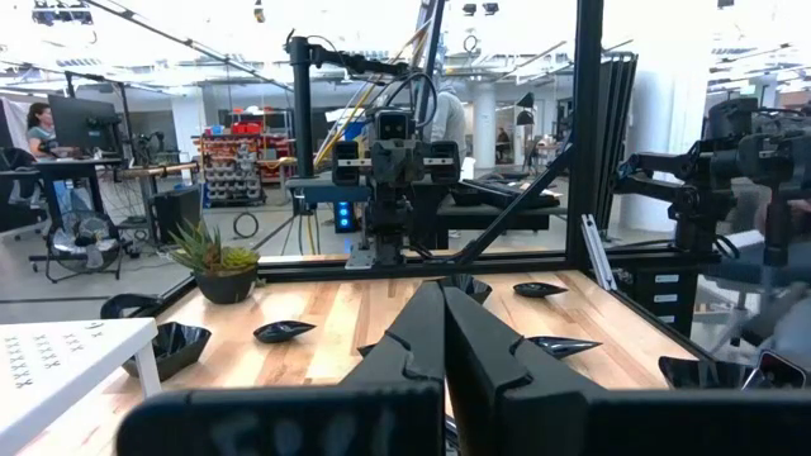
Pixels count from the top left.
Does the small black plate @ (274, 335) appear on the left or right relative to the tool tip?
Left
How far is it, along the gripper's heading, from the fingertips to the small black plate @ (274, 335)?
~29.9 cm
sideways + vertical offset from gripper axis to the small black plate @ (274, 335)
16.4 cm left / 21.3 cm down
